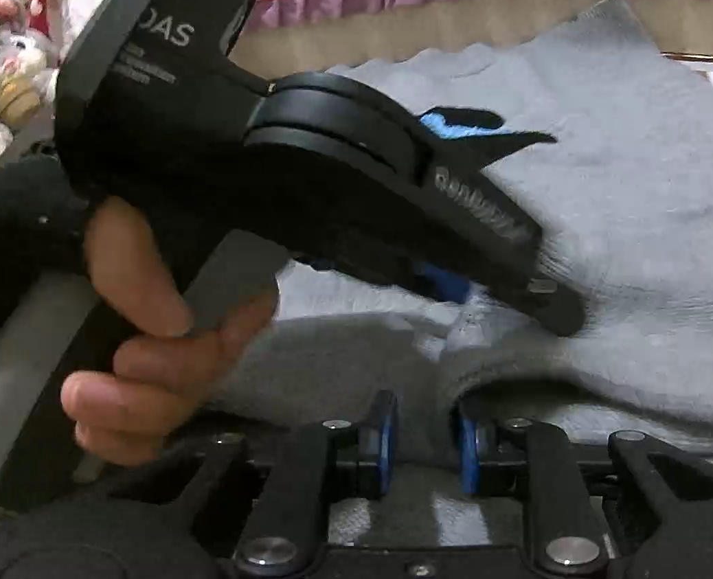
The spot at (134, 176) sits 0.112 m from the camera.
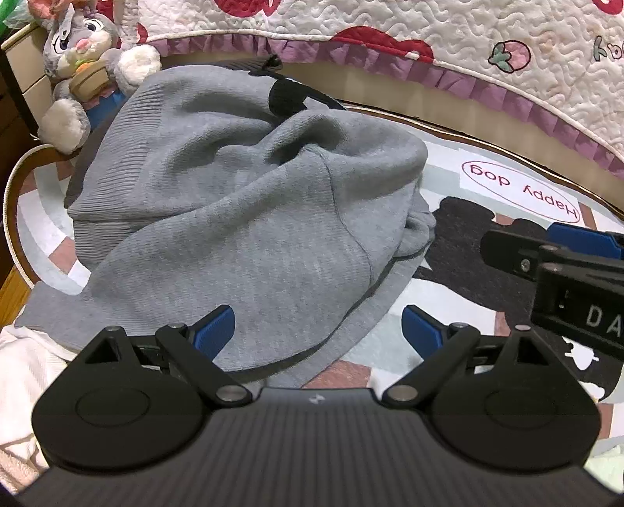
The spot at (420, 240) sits 0.329 m from the camera.
